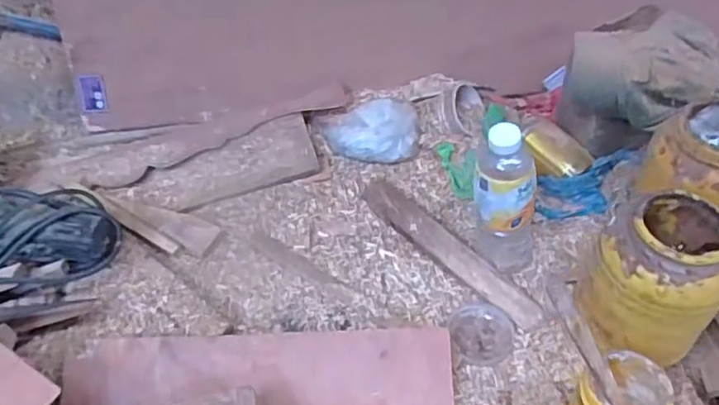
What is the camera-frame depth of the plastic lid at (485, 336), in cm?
86.7
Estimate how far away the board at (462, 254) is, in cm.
93.6
